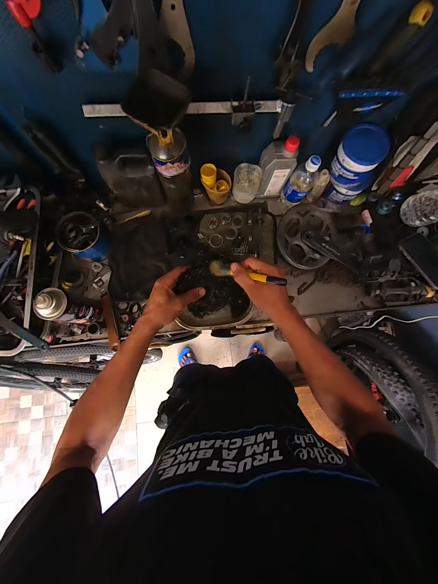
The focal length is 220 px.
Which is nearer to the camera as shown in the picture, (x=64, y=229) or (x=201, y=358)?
(x=64, y=229)

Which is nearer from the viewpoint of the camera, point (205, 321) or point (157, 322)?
point (157, 322)

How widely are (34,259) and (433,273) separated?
987mm

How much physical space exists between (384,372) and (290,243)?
773mm

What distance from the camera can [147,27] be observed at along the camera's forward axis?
31.0 cm

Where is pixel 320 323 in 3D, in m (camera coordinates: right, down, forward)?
(0.659, 0.204, 1.463)

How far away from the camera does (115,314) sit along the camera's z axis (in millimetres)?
584

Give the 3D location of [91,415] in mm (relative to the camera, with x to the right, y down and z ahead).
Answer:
(-197, 192, 349)

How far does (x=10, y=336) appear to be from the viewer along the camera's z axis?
49.9 cm

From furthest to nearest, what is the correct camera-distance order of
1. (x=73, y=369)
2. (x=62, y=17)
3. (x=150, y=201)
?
1. (x=73, y=369)
2. (x=150, y=201)
3. (x=62, y=17)

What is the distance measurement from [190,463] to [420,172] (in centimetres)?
86.2

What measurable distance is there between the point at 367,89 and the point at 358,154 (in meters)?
0.135

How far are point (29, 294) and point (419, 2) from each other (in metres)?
0.847

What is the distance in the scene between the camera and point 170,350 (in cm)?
137.7

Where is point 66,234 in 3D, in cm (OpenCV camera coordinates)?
(-37.4, -14.0, 54.8)

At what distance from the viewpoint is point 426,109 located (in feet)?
1.507

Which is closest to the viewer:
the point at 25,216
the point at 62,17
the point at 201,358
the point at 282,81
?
the point at 62,17

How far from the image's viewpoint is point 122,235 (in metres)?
0.616

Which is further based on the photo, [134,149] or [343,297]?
[343,297]

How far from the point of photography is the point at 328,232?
64.0cm

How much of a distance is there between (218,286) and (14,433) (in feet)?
5.230

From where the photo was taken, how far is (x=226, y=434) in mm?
289

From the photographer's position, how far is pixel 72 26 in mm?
308
